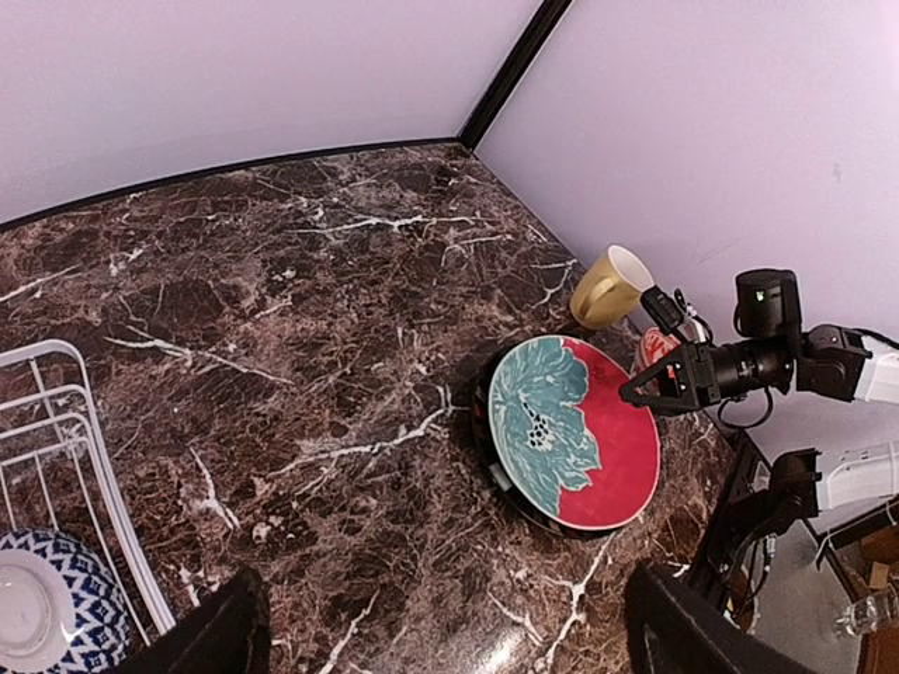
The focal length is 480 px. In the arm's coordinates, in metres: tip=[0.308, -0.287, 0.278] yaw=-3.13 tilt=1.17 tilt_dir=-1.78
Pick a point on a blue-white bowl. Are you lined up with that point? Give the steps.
Blue-white bowl: at (63, 610)
Where the gripper would land if lowered vertically: (275, 639)
Offset right in the image ≈ -0.128 m
Offset up in the image ≈ -0.017 m, after correcting for the viewing angle (in raw pixels, the point is above the landing spot)
Image right, in the arm's axes = (cos(yaw), sin(yaw)) = (cos(-3.13), sin(-3.13)) = (-1.000, -0.012)
Image up, in the arm's axes = (-sin(yaw), cos(yaw)) = (0.012, -1.000)
Move = offset right × image right + offset up × image up = -0.128 × (-1.000, -0.012) + (-0.017) × (0.012, -1.000) = (0.128, 0.019) m
Target = tip + move = (0.308, -0.287) + (0.128, 0.019) = (0.436, -0.268) m
Distance to move = √(0.128² + 0.019²) = 0.129 m
Lined up (within 0.02 m)? 0.129 ≥ 0.02, so no
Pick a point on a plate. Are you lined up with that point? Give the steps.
Plate: at (579, 450)
Where the gripper would land if lowered vertically: (275, 639)
Offset right in the image ≈ 0.273 m
Offset up in the image ≈ 0.198 m
Image right, in the arm's axes = (cos(yaw), sin(yaw)) = (cos(-3.13), sin(-3.13)) = (-1.000, -0.012)
Image up, in the arm's axes = (-sin(yaw), cos(yaw)) = (0.012, -1.000)
Move = offset right × image right + offset up × image up = 0.273 × (-1.000, -0.012) + 0.198 × (0.012, -1.000) = (-0.271, -0.201) m
Target = tip + move = (0.308, -0.287) + (-0.271, -0.201) = (0.037, -0.488) m
Distance to move = √((-0.271)² + (-0.201)²) = 0.337 m
Lined up (within 0.02 m)? 0.337 ≥ 0.02, so no
